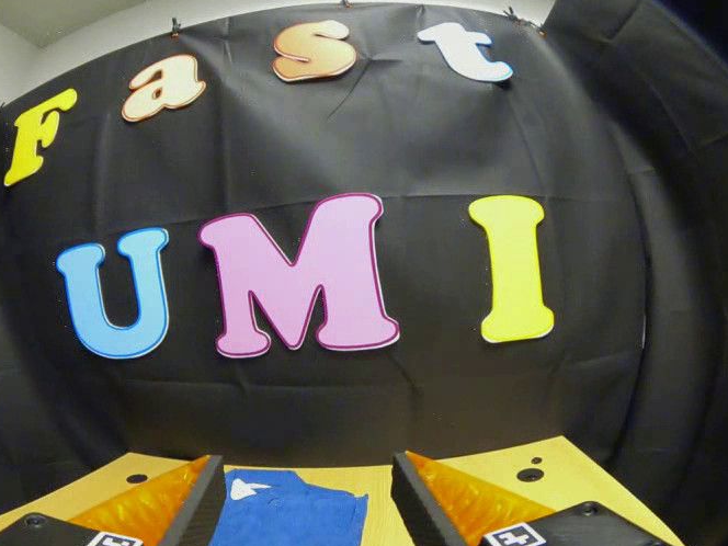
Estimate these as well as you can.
How distant is the blue garment at x=284, y=533 from the spot at x=89, y=89?
[a] 2.076 m [b] 3.259 m [c] 0.842 m [d] 1.322 m
[d]

What's the camera's distance to the spot at x=361, y=83?
[a] 0.452 m [b] 0.661 m
[b]

How much distance separates the camera from the blue garment at x=284, y=533?
[a] 0.406 m [b] 0.090 m [c] 0.246 m [d] 0.149 m
[a]

what is distance of the spot at x=18, y=450 to the camera
[a] 1.161 m [b] 0.248 m [c] 0.537 m [d] 0.115 m
[c]

depth of the spot at x=89, y=89
[a] 2.147 m [b] 0.640 m [c] 3.934 m [d] 1.172 m
[b]

How much distance separates the camera from the spot at x=163, y=283?
[a] 0.314 m [b] 0.654 m
[b]

